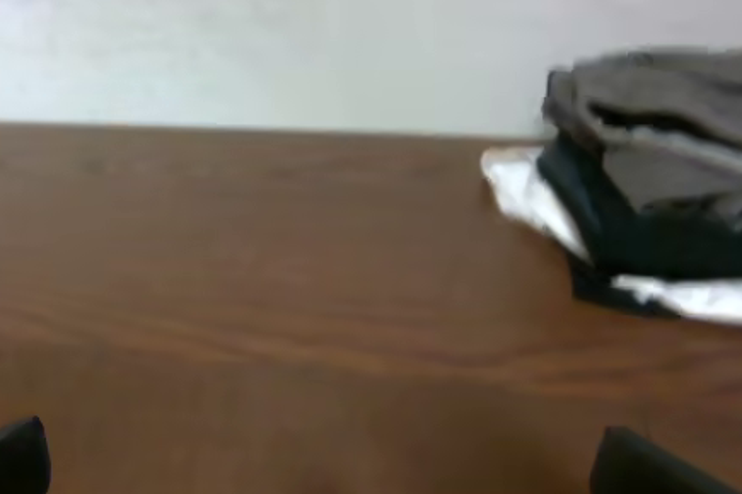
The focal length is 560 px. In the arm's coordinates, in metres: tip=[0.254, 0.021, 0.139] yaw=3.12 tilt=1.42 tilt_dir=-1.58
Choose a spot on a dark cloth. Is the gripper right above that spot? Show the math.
Dark cloth: at (672, 242)
Where the gripper would land: below the image
Error right in the image ≈ 0.197 m
Error up in the image ≈ 0.217 m
Image right, in the arm's axes = (cos(yaw), sin(yaw)) = (cos(3.12), sin(3.12)) = (-1.000, 0.022)
Image up, in the arm's axes = (-sin(yaw), cos(yaw)) = (-0.022, -1.000)
Move = error right · image right + error up · image up = 0.197 · (-1.000, 0.022) + 0.217 · (-0.022, -1.000) = (-0.202, -0.213) m
Goal = tip + move = (0.254, 0.021) + (-0.202, -0.213) = (0.052, -0.192) m
Length of the move = √((-0.202)² + (-0.213)²) = 0.294 m
Lined up (within 0.02 m)? 0.294 ≥ 0.02, so no
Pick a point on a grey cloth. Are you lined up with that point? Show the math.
Grey cloth: at (710, 123)
Where the gripper would land: below the image
Error right in the image ≈ 0.225 m
Error up in the image ≈ 0.256 m
Image right, in the arm's axes = (cos(yaw), sin(yaw)) = (cos(3.12), sin(3.12)) = (-1.000, 0.022)
Image up, in the arm's axes = (-sin(yaw), cos(yaw)) = (-0.022, -1.000)
Move = error right · image right + error up · image up = 0.225 · (-1.000, 0.022) + 0.256 · (-0.022, -1.000) = (-0.231, -0.251) m
Goal = tip + move = (0.254, 0.021) + (-0.231, -0.251) = (0.023, -0.230) m
Length of the move = √((-0.231)² + (-0.251)²) = 0.341 m
Lined up (within 0.02 m)? 0.341 ≥ 0.02, so no
